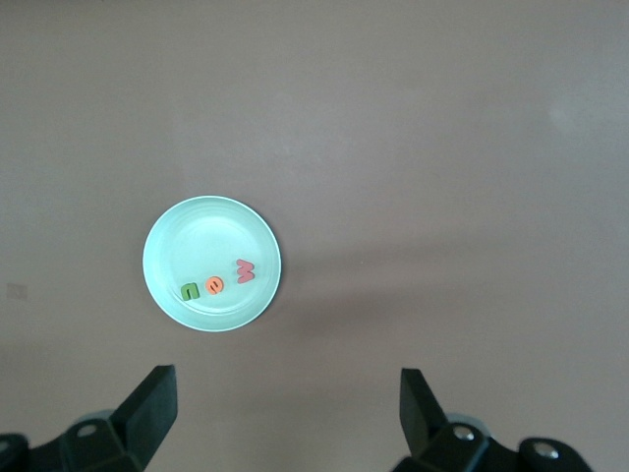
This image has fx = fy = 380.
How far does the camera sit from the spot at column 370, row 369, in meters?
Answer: 0.587 m
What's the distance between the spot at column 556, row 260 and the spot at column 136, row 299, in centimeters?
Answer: 64.0 cm
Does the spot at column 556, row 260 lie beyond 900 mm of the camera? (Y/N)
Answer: N
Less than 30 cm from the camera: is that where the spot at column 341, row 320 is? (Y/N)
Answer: N
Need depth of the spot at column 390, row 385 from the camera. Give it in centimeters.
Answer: 59.0 cm
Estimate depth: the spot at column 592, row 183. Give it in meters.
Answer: 0.557 m
